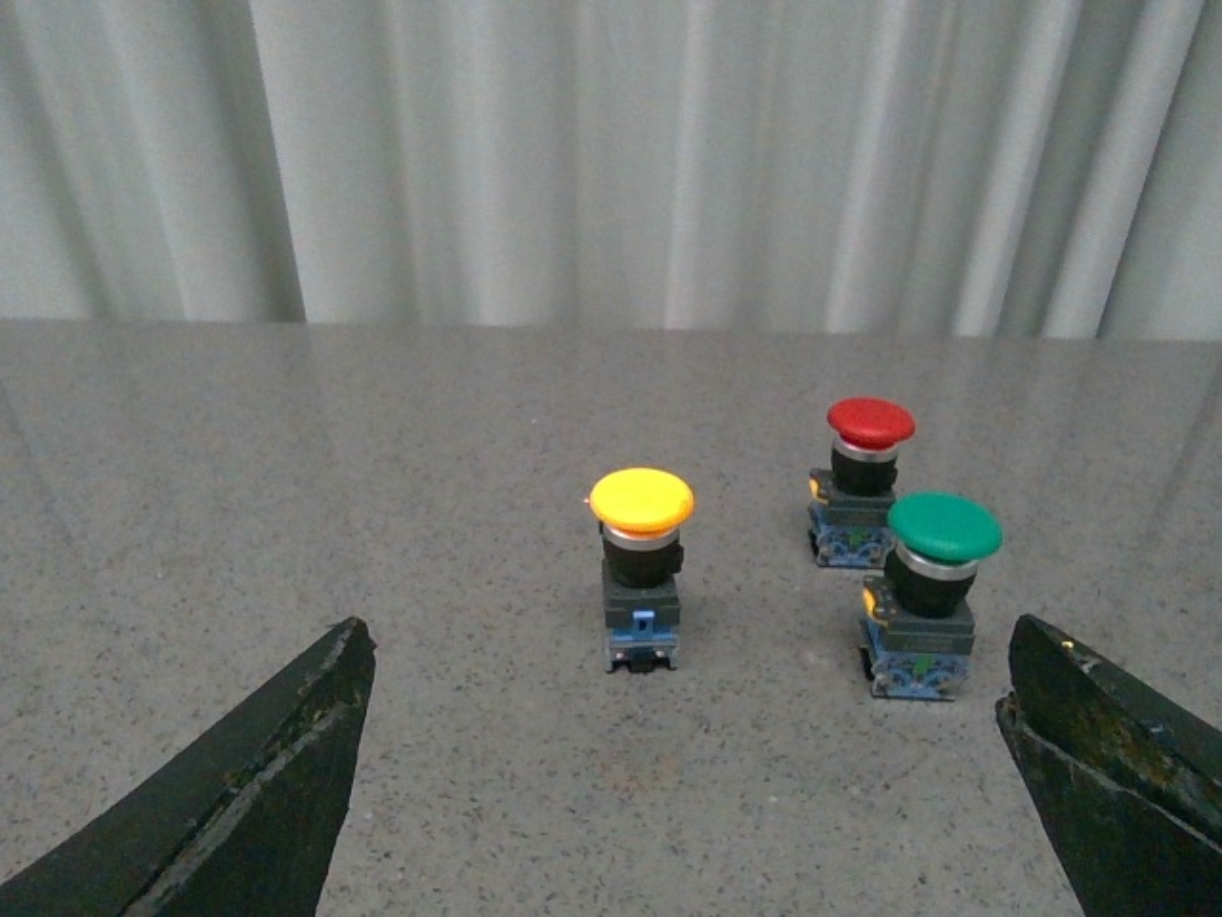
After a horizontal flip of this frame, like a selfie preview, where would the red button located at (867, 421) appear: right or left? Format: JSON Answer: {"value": "left"}
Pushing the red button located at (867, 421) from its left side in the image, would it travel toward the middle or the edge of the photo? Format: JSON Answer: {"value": "the edge"}
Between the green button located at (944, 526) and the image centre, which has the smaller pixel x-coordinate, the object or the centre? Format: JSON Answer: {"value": "the centre"}
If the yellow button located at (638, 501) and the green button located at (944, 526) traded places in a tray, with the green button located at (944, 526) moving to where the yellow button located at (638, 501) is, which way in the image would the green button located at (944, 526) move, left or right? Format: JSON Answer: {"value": "left"}
